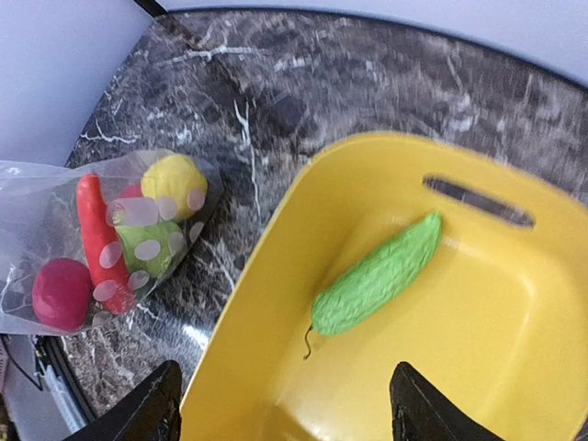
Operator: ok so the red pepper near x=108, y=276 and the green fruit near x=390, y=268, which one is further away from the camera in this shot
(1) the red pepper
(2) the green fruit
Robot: (1)
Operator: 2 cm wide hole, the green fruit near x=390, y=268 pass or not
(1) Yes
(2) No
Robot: (2)
